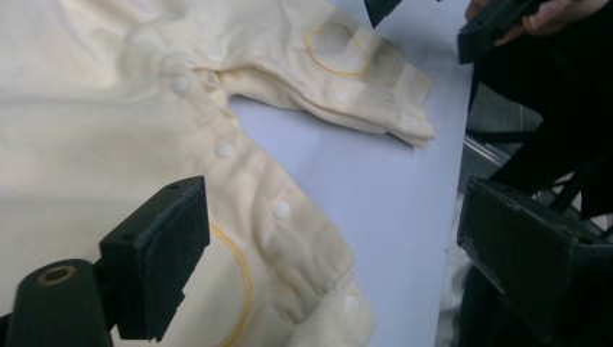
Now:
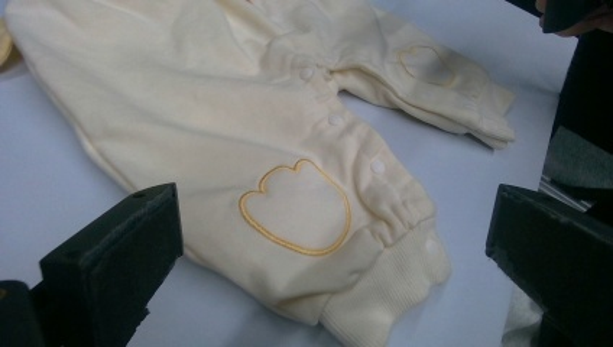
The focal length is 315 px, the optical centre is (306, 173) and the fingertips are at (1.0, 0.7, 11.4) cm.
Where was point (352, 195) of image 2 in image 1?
[252, 253]
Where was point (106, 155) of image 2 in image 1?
out of view
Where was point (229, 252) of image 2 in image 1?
out of view
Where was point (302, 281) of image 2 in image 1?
out of view
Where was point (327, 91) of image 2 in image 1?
[211, 108]
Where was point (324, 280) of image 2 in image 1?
out of view
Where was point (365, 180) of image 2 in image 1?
[266, 231]
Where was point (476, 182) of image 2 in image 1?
[399, 194]
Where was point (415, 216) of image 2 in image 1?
[329, 275]
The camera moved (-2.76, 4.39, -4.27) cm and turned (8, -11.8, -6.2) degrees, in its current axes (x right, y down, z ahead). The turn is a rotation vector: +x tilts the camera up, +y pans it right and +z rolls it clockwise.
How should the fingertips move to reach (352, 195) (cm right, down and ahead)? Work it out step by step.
Same point in image 1: (252, 253)
Lens distortion: small
With the camera's turn undone = (252, 253) rotated by (-8, 11.8, 6.2) degrees = (305, 297)
Parallax in y = 297 - 195 = 102 px
Pixels from centre = 297 - 173 = 124 px
Depth = (focal length * move down - pixels from centre * move ahead) / parallax = (315 * 4.39 - 124 * (-4.27)) / 102 = (1382.85 - (-529.48)) / 102 = 1912.33 / 102 = 18.7 cm
Right of the camera = (x - centre x) * depth / focal length = (352 - 306) * 18.7 / 315 = 2.7 cm
Down from the camera = (y - centre y) * depth / focal length = (195 - 173) * 18.7 / 315 = 1.3 cm
Offset = (right, down, depth) - fingertips = (2.7, 1.3, 18.7) - (1.0, 0.7, 11.4) = (1.7, 0.6, 7.3) cm
Between the fingers? no
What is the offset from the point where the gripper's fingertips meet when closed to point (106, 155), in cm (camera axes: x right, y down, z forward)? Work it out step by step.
Same point in image 1: out of view, so can't triangulate
Estimated depth: about 16.9 cm
Right of the camera: about -10.9 cm
Down from the camera: about -1.0 cm
Offset = (right, down, depth) - fingertips = (-10.9, -1.0, 16.9) - (1.0, 0.7, 11.4) = (-11.9, -1.7, 5.5) cm
Between the fingers? no
